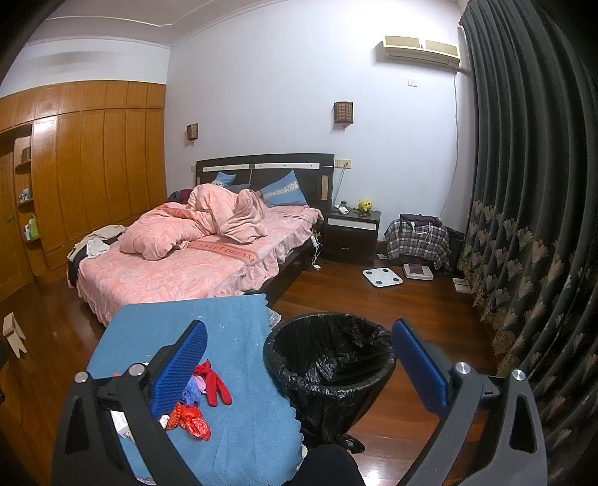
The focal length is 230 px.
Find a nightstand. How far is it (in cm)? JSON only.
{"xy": [353, 234], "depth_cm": 205.5}
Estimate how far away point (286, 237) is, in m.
1.687
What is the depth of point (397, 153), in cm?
198.7
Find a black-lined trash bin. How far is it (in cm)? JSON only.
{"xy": [329, 355], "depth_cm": 69.5}
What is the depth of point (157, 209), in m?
1.536
